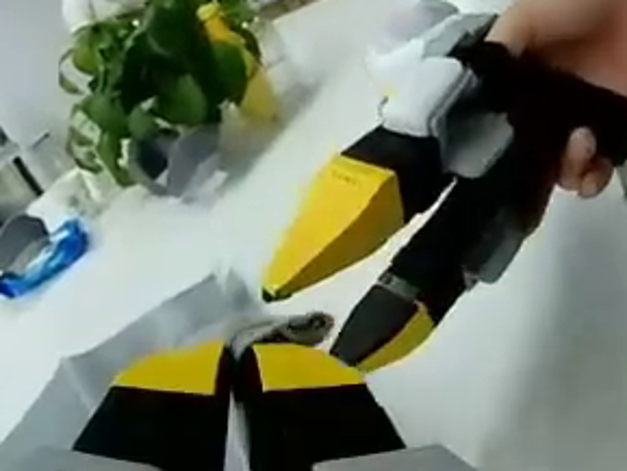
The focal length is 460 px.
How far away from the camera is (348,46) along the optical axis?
870 mm

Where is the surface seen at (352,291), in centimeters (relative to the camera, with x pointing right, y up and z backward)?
(2.9, -4.2, -33.6)

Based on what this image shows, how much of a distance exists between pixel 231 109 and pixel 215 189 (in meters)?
0.173

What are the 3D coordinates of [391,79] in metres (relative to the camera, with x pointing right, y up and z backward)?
(0.040, 0.075, -0.214)

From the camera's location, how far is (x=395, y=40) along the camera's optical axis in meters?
0.214

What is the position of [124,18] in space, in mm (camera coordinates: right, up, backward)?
(-284, 320, -592)

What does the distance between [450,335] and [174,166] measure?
41.4cm

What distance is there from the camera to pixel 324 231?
0.388 feet

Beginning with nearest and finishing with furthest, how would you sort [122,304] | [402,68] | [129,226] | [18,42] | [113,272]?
[402,68] → [122,304] → [113,272] → [129,226] → [18,42]

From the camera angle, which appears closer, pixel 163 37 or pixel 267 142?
pixel 163 37

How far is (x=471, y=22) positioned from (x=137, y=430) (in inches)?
7.95

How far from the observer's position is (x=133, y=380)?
0.091 m

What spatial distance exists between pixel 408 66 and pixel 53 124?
3448 mm

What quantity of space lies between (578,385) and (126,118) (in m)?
0.629

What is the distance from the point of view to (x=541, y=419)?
0.196 m

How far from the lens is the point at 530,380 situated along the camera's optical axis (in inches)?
8.49

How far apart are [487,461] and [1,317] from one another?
639mm

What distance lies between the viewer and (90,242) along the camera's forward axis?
0.640 meters

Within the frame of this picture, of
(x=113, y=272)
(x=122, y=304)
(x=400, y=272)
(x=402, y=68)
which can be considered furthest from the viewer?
(x=113, y=272)

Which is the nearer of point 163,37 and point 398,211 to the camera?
point 398,211

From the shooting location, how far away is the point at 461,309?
27.8 centimetres

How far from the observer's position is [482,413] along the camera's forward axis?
0.216 m

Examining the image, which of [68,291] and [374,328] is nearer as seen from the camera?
[374,328]
